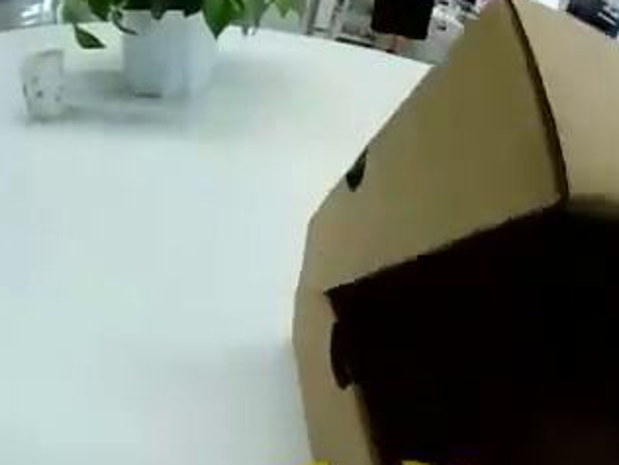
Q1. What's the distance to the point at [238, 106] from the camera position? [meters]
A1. 0.543 metres

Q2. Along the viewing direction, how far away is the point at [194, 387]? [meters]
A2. 0.219 metres

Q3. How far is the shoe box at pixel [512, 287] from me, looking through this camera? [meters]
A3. 0.275 metres

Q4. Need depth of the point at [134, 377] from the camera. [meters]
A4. 0.216 metres

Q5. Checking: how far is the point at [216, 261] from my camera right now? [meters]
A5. 0.303 metres

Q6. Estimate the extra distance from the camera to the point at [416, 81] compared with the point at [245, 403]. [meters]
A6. 0.616 metres

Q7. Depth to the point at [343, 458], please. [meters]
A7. 0.141 metres

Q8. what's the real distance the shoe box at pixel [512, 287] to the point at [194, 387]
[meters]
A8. 0.228 metres

